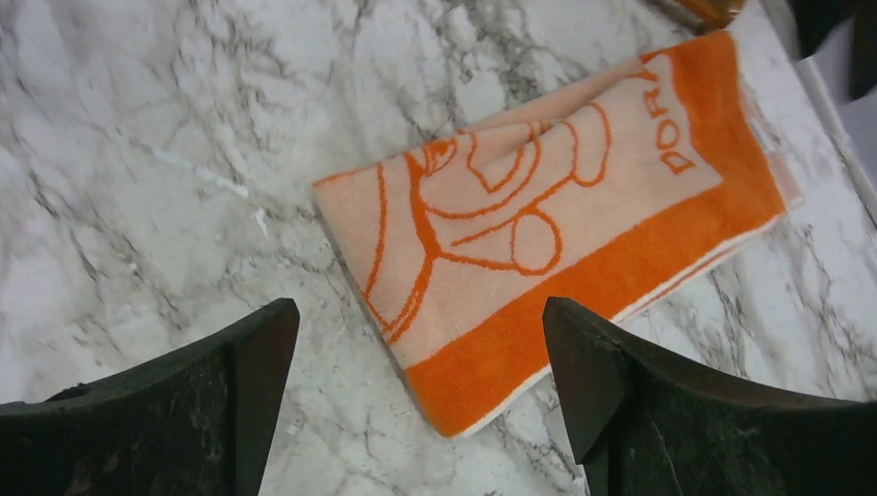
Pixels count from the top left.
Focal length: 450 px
What lateral correction lines the TCP up with the towel at (582, 200)? Tell me briefly.
Answer: About 11.0 centimetres to the right.
How far away along the pointing direction is the towel at (582, 200) from the gripper fingertips? Tell me briefly.
Answer: 15.2 centimetres in the pointing direction.
